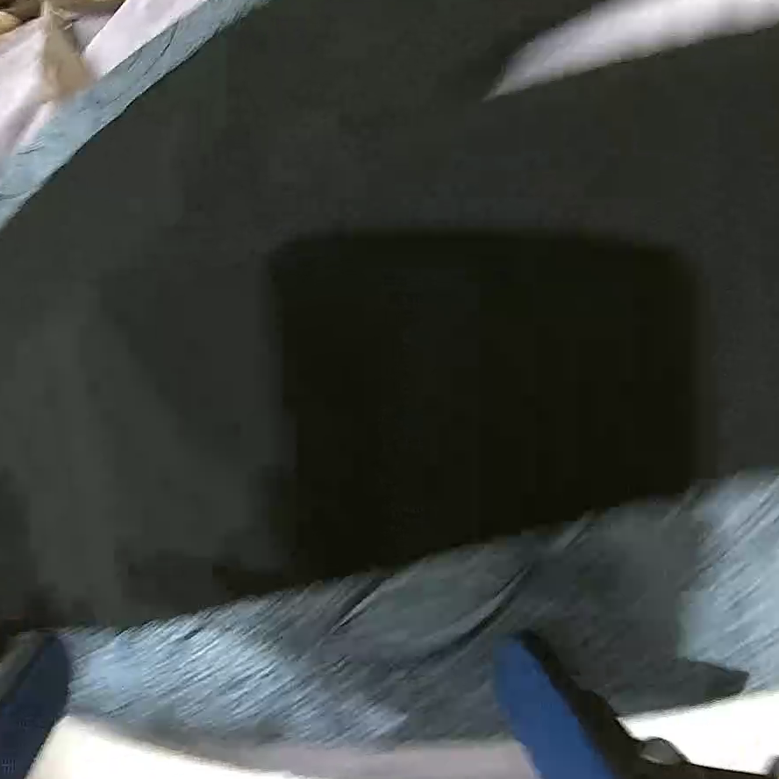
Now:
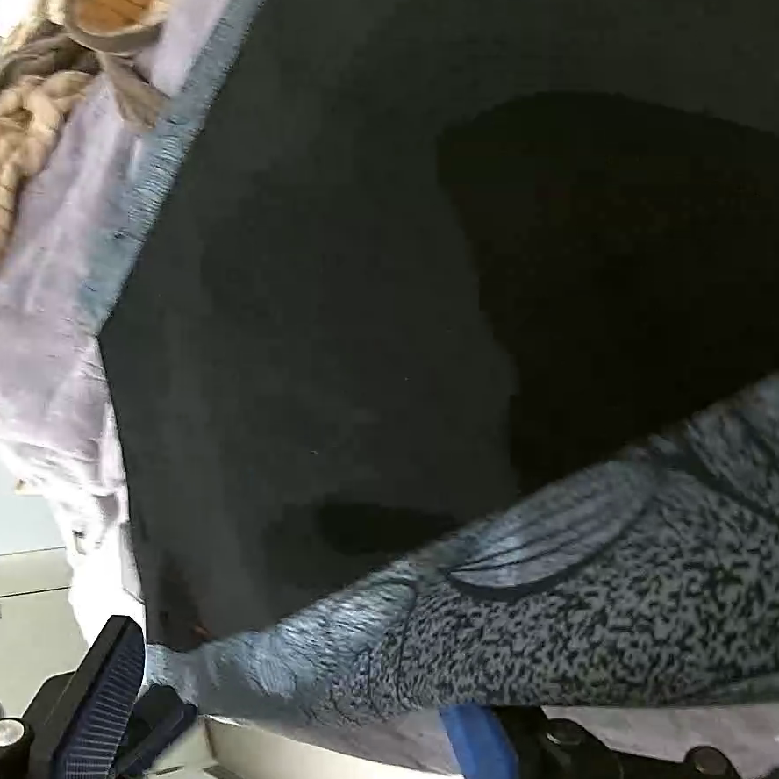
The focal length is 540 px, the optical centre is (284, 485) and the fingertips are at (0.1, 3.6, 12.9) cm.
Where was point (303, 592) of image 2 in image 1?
[144, 605]
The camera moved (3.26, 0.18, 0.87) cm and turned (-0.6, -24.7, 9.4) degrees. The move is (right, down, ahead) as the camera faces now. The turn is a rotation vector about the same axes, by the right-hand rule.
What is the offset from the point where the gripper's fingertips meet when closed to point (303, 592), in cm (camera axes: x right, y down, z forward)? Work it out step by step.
In image 1: (144, 605)
Lens distortion: small
Corrected for the turn = (144, 605) rotated by (0.6, 24.7, -9.4) degrees = (401, 600)
Shift in x = 401 - 303 = 98 px
Pixels from centre = 401 - 284 = 117 px
Depth = (focal length * move right - pixels from centre * move ahead) / shift = (540 * 3.26 - 117 * 0.87) / 98 = (1760.4 - 101.79) / 98 = 1658.61 / 98 = 16.9 cm
Right of the camera = (x - centre x) * depth / focal length = (303 - 284) * 16.9 / 540 = 0.6 cm
Down from the camera = (y - centre y) * depth / focal length = (592 - 485) * 16.9 / 540 = 3.3 cm
From the fingertips = (right, down, depth) - fingertips = (0.6, 3.3, 16.9) - (0.1, 3.6, 12.9) = (0.5, -0.3, 4.0) cm
Between the fingers? no
